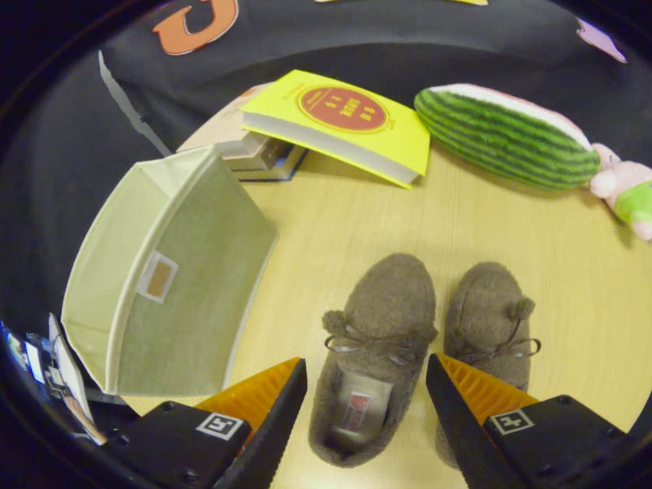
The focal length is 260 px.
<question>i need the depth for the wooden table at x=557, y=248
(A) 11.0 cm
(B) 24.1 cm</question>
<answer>B</answer>
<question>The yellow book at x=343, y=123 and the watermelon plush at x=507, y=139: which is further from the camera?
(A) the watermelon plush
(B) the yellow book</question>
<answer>B</answer>
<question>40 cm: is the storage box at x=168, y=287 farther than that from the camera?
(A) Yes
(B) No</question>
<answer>B</answer>
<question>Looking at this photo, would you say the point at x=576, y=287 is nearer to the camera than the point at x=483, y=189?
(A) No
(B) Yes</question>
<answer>B</answer>
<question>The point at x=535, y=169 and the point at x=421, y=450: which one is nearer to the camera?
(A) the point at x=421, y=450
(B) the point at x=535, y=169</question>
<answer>A</answer>
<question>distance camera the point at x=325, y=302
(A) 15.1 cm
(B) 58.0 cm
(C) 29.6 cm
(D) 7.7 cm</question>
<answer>C</answer>
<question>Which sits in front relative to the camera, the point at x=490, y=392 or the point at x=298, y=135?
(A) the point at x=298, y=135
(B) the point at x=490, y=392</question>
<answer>B</answer>
